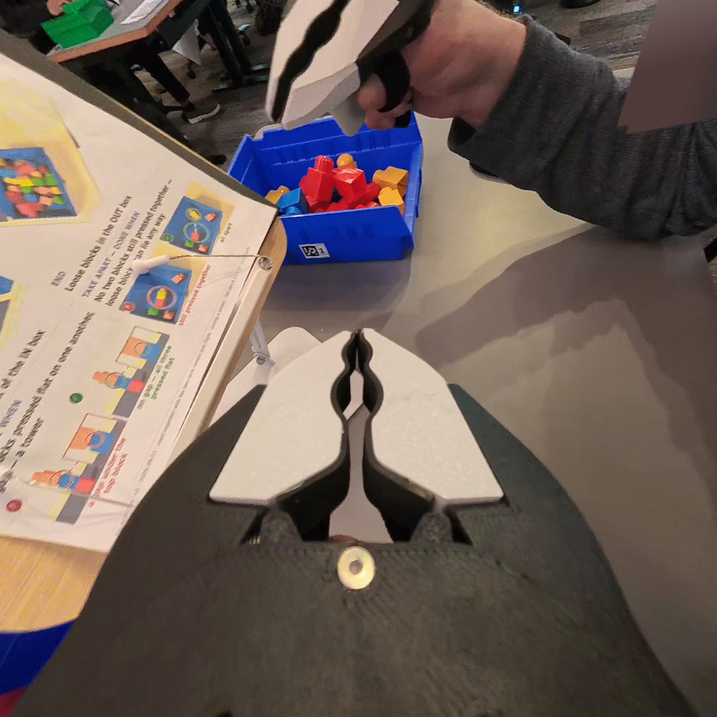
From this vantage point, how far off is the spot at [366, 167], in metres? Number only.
0.519
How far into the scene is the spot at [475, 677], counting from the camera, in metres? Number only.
0.039
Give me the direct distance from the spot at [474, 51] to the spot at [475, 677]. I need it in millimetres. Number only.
335
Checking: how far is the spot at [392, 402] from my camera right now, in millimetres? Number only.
88
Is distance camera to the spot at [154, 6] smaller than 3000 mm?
yes
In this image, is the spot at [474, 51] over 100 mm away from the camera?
yes
